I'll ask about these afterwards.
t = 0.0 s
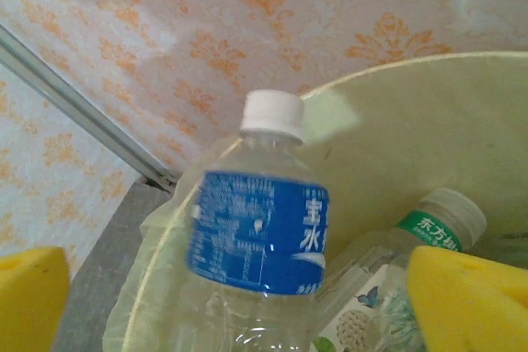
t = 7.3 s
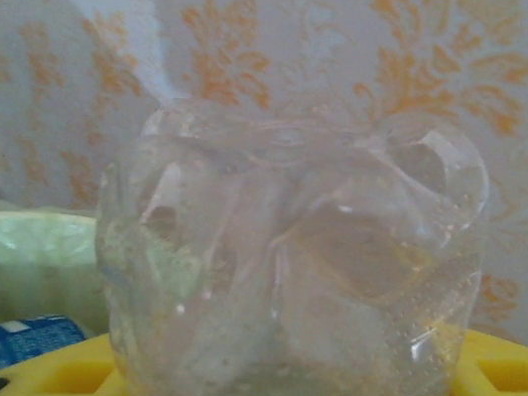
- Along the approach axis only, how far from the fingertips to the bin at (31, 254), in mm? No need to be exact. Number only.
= 57
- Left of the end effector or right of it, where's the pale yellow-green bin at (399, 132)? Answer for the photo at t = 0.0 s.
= right
